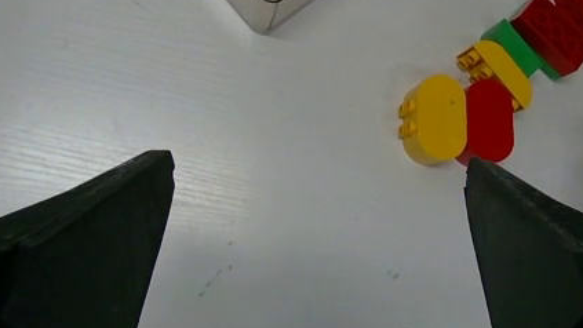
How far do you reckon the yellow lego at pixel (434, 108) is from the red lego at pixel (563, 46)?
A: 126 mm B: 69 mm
A: 126 mm
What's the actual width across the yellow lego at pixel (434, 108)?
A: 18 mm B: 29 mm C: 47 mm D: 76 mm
C: 47 mm
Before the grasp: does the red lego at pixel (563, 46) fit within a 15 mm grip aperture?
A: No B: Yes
A: No
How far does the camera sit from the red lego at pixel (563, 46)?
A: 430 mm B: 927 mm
A: 430 mm
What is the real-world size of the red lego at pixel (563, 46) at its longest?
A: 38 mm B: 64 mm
B: 64 mm
